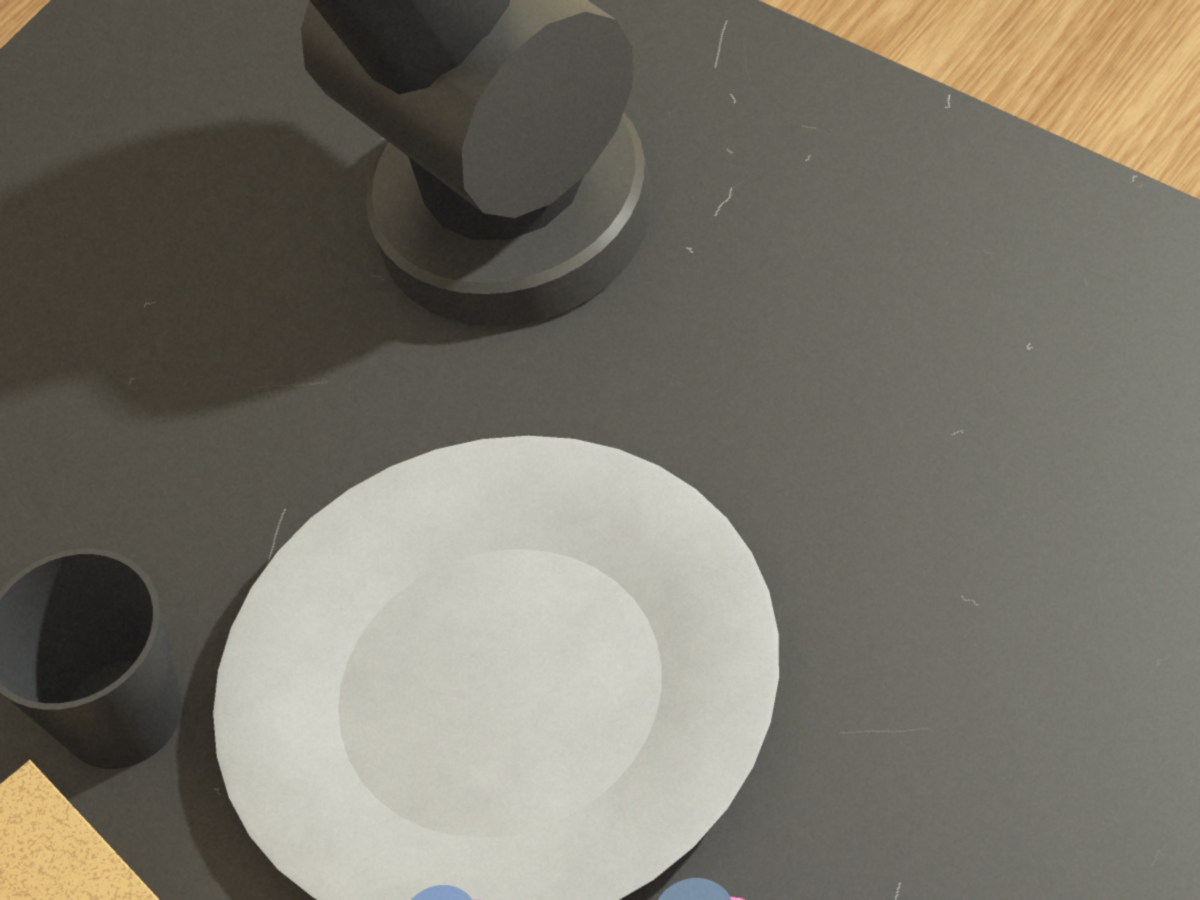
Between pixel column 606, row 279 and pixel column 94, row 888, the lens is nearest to pixel column 94, row 888.
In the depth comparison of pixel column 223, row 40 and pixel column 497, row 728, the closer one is pixel column 497, row 728.
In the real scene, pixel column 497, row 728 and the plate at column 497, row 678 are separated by 3 centimetres, point to point.
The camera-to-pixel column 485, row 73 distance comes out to 133 centimetres.
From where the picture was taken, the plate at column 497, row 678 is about 135 centimetres away.
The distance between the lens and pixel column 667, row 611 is 135 centimetres.
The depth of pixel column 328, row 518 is 140 centimetres.
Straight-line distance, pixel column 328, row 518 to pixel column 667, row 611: 17 centimetres.
